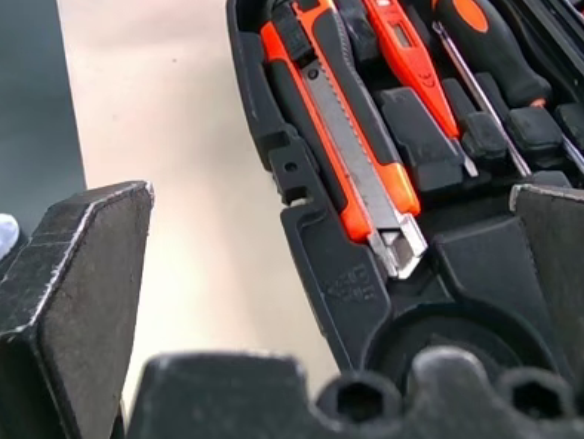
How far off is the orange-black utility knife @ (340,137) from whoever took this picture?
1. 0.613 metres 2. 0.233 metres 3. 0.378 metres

2.

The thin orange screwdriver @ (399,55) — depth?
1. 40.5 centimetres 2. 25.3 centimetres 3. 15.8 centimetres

2.

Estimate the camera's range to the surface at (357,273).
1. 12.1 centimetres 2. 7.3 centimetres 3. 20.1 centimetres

3.

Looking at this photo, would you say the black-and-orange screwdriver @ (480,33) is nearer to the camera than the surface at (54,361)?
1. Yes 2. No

2.

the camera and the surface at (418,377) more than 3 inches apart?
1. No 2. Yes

1.

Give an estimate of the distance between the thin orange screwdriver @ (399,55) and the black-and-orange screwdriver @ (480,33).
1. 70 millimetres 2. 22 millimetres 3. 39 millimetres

3.

